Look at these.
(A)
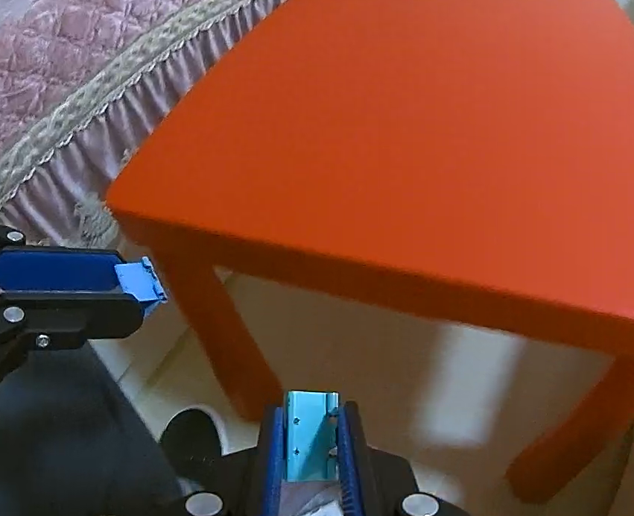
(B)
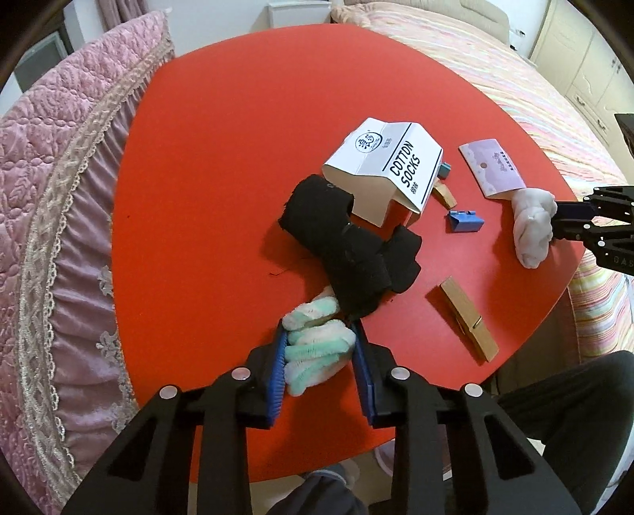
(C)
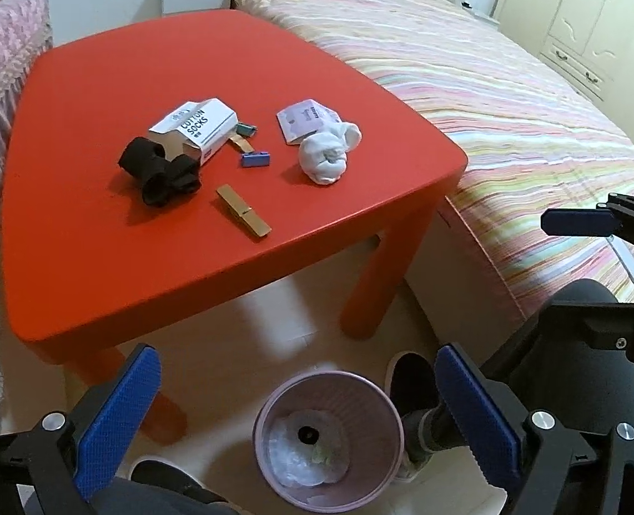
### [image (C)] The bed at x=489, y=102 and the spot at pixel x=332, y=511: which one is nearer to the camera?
The spot at pixel x=332, y=511

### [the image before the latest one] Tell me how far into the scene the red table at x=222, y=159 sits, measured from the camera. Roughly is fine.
Approximately 175 millimetres

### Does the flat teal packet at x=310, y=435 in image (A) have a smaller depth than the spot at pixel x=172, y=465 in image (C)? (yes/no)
Yes

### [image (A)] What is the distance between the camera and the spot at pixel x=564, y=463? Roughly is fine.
Approximately 446 millimetres

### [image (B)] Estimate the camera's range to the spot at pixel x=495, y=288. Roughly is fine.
Approximately 137 millimetres

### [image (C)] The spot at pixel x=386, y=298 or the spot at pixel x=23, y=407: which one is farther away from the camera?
The spot at pixel x=386, y=298

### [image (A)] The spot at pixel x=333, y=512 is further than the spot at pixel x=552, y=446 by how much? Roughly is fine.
Approximately 75 millimetres

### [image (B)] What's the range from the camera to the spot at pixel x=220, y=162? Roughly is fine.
Approximately 173 millimetres

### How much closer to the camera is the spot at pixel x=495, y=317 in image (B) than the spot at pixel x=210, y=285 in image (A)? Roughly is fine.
355 millimetres

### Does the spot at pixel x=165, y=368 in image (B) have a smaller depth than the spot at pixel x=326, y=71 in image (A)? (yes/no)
Yes

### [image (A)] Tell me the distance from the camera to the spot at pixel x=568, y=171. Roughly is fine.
Approximately 316 millimetres

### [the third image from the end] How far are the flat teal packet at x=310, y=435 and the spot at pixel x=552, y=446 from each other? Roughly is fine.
Approximately 482 millimetres

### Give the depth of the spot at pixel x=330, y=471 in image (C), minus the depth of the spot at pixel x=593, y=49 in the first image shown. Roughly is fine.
92 millimetres

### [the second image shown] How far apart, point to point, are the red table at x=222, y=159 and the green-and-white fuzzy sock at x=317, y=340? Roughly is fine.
Approximately 162 millimetres

